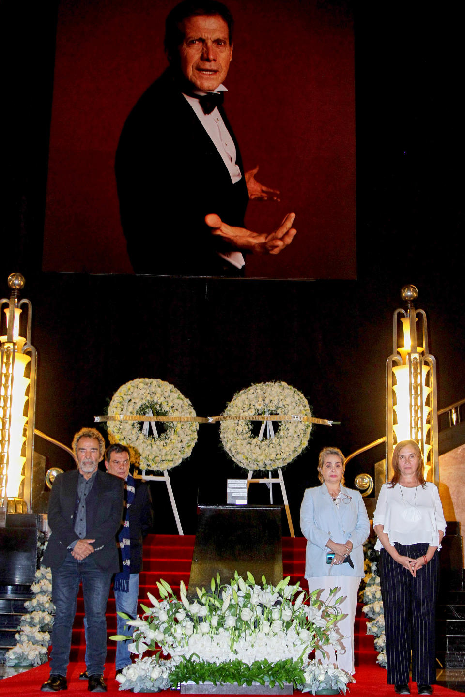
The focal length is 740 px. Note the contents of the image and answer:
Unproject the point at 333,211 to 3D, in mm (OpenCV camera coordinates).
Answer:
(1218, -1656, 8898)

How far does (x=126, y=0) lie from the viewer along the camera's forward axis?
9164 mm

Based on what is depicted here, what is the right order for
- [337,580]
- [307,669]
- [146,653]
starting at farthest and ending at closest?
1. [146,653]
2. [337,580]
3. [307,669]

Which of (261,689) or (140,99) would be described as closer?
(261,689)

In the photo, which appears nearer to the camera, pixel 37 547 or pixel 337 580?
pixel 337 580

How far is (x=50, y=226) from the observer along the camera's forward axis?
8742 mm

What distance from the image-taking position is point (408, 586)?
12.8 feet

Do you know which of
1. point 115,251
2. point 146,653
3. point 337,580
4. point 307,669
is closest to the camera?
point 307,669

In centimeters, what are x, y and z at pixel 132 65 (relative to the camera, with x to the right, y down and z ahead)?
(-123, -349, 910)

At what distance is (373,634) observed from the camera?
202 inches

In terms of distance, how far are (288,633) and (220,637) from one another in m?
0.30

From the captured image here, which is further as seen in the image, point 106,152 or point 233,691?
point 106,152

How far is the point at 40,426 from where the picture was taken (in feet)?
27.5

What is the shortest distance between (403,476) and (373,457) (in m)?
4.46

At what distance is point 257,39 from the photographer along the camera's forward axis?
917 centimetres

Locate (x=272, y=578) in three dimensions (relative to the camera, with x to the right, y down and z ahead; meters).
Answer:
(0.22, 1.29, 4.13)

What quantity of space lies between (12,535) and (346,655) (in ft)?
8.57

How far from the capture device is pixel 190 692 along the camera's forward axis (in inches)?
134

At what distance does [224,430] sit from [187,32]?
4.94 m

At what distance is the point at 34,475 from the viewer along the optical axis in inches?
281

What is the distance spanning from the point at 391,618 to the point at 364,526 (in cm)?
53

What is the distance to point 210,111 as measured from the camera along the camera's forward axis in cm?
910

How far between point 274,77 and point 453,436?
16.4 ft
